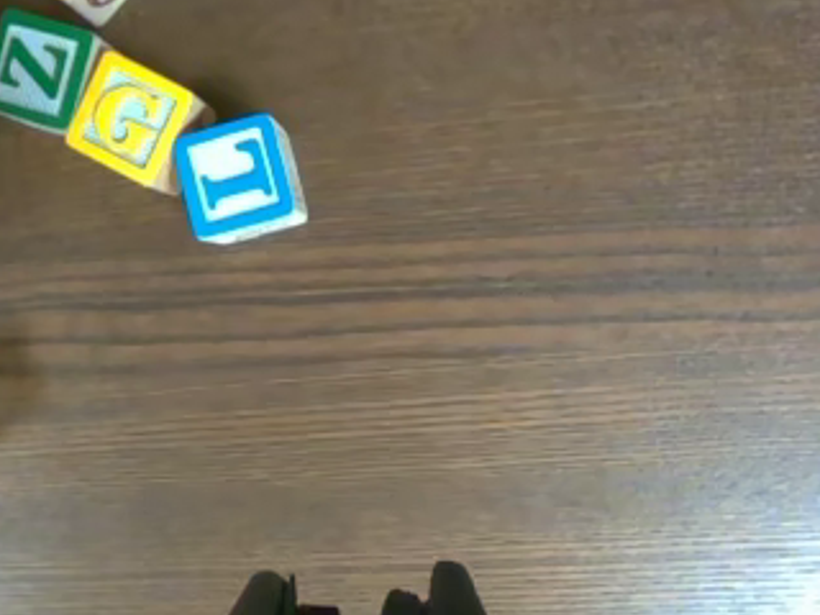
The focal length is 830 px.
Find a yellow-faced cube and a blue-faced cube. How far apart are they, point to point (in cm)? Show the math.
Yellow-faced cube: at (137, 111), depth: about 24.2 cm
Blue-faced cube: at (239, 167), depth: about 23.9 cm
Offset across the image: about 3.5 cm
Depth offset = 24.2 - 23.9 = 0.3 cm
Distance = sqrt(offset across the image^2 + depth offset^2) = sqrt(3.5^2 + 0.3^2) = 3.5 cm
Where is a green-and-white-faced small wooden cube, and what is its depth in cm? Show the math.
Location: (44, 52)
Edge pixels: (24, 121), (57, 22)
Size in pixels = sqrt((57 - 24)^2 + (121 - 22)^2) = 104 px
Actual size: about 3.1 cm
Depth = focal length * actual size / size in pixels = 830 * 3.1 / 104 = 24.7 cm
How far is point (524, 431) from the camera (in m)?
0.262
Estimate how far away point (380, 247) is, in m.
0.265
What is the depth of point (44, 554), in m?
0.285
